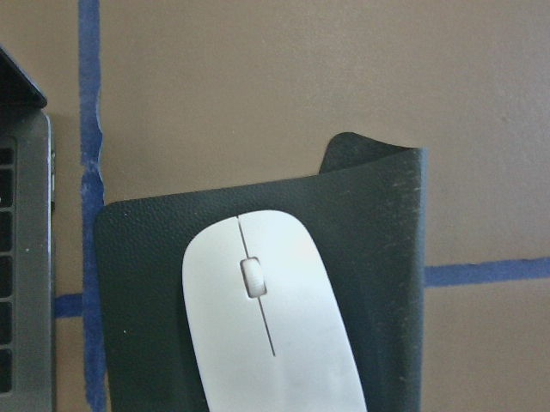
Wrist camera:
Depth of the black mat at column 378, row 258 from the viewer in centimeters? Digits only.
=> 18.2
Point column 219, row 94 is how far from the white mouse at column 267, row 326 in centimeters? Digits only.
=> 10.8
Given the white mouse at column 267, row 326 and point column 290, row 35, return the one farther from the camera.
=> point column 290, row 35
